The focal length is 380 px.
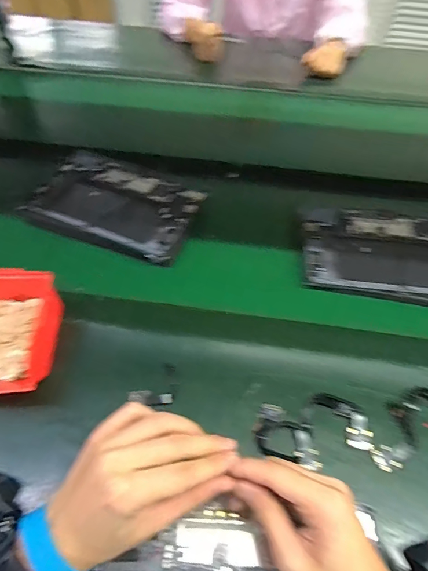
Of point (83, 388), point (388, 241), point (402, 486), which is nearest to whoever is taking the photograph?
point (402, 486)

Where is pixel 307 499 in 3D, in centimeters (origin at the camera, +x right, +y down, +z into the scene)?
(6.6, 15.3, 26.5)

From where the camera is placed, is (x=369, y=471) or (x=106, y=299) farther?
(x=106, y=299)

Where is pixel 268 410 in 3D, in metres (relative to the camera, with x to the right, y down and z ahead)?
(0.059, 0.137, 0.409)

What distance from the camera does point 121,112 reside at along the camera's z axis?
1.22 metres

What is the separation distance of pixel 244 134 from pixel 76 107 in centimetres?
55.1

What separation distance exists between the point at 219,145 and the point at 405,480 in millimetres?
1211

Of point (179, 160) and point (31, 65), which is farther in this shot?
point (31, 65)

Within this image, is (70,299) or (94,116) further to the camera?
(94,116)

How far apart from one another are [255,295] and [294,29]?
3.363 ft

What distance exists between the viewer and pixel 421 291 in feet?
1.71

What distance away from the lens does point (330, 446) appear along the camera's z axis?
39.3 centimetres

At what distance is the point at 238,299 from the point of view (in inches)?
26.37

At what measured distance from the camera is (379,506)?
0.37 meters

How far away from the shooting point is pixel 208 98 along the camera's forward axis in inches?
49.02

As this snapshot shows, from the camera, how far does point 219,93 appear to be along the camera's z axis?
1.23 metres

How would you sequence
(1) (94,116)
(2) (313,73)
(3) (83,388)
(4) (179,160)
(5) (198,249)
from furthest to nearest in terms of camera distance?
(1) (94,116), (2) (313,73), (4) (179,160), (5) (198,249), (3) (83,388)

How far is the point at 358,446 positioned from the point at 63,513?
29.4 cm

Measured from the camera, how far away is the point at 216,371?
0.43 m

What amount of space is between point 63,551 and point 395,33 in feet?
8.65

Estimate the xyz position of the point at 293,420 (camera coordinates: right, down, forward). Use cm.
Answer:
(8.6, 14.7, 40.5)

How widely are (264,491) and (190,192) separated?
45.3 cm

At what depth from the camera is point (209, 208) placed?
66.1 centimetres
